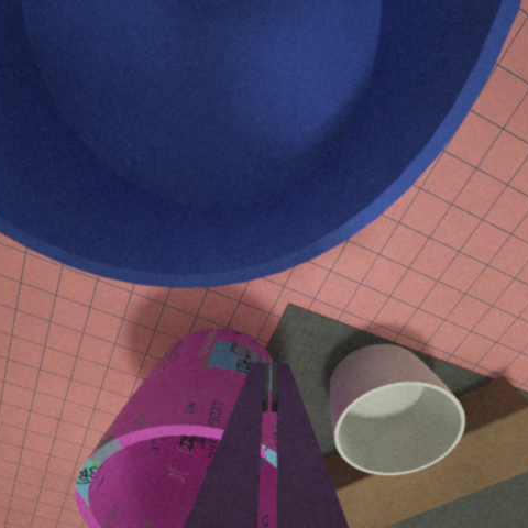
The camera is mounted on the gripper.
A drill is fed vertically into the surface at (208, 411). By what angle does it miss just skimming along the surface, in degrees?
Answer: 4°
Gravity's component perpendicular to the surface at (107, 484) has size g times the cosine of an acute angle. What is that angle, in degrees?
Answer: 85°
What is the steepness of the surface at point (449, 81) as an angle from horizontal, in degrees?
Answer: 85°
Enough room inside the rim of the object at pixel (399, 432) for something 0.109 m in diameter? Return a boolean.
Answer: False
